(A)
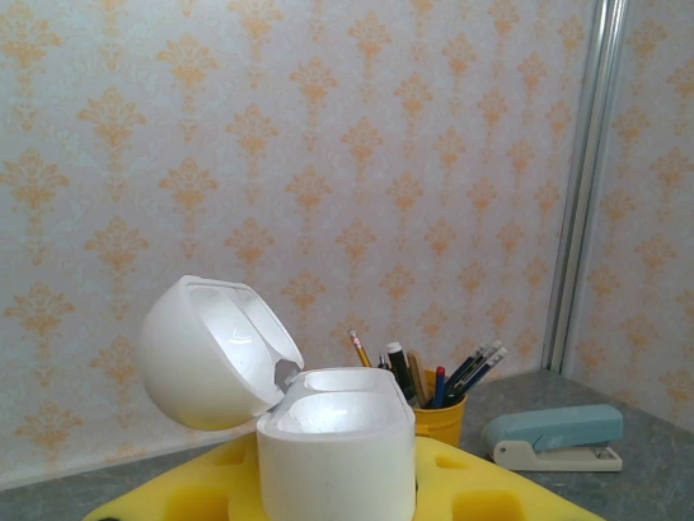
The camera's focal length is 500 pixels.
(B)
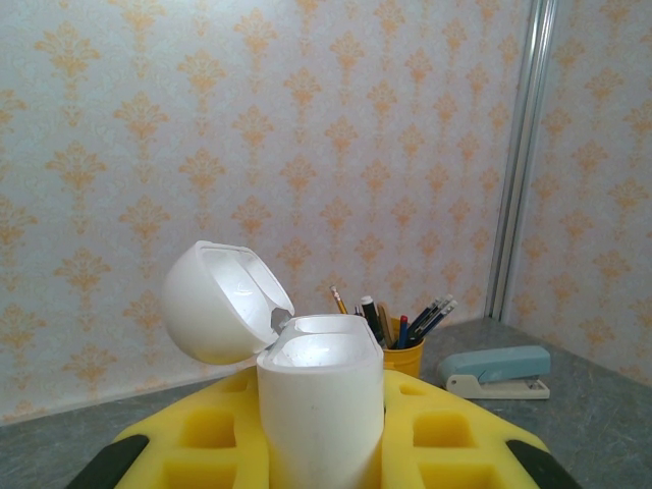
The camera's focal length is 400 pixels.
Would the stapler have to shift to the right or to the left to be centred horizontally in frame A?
Left.
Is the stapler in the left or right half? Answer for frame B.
Right.
